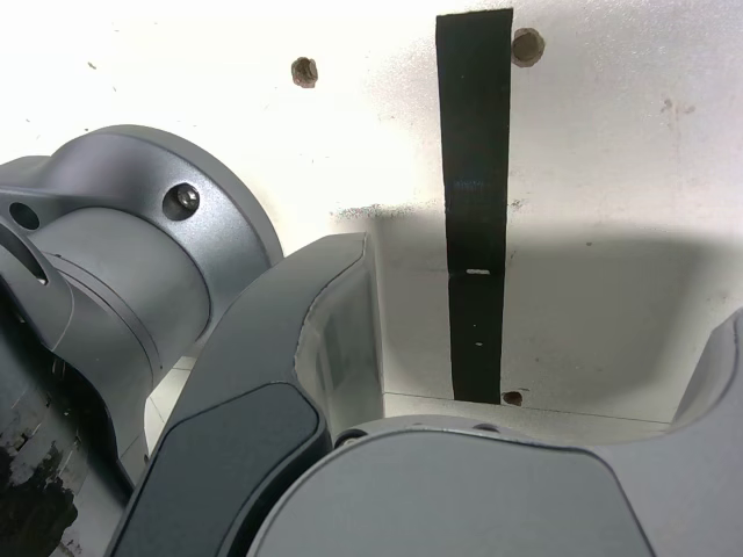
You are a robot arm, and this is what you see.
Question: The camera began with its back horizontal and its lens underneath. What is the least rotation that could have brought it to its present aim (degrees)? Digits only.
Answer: 37

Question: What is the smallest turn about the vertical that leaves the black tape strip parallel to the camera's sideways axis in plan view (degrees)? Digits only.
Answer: 82

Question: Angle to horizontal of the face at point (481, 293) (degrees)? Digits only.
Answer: 0

